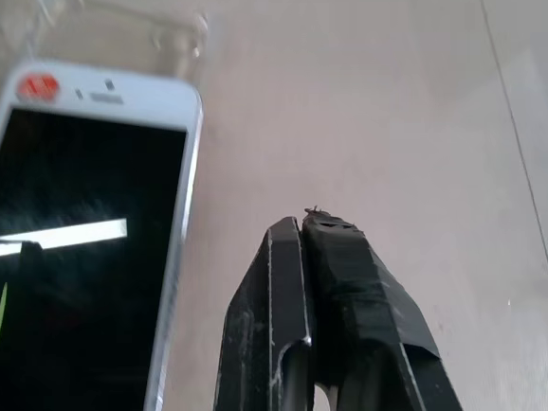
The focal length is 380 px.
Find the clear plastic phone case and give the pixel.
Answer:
(117, 23)

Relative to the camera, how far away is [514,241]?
0.184 metres

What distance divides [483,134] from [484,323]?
0.097 m

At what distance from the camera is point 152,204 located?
0.117 meters

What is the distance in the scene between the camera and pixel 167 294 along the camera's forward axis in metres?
0.109

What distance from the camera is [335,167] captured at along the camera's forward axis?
15.8 cm

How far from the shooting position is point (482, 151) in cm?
19.4

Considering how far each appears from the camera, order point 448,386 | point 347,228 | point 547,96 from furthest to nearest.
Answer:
point 547,96, point 347,228, point 448,386

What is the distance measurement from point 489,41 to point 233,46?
6.21 inches

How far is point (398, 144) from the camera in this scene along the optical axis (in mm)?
175

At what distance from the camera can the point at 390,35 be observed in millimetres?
192

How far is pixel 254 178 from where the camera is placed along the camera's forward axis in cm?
14.1

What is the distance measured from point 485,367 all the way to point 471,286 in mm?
34

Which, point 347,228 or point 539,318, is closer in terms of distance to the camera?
point 347,228

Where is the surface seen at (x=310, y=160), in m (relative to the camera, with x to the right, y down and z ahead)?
(0.015, -0.019, 0.154)

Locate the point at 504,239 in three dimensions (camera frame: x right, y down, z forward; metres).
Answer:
(0.112, 0.016, 0.183)

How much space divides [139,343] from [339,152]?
0.350 feet

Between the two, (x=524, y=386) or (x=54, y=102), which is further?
(x=524, y=386)
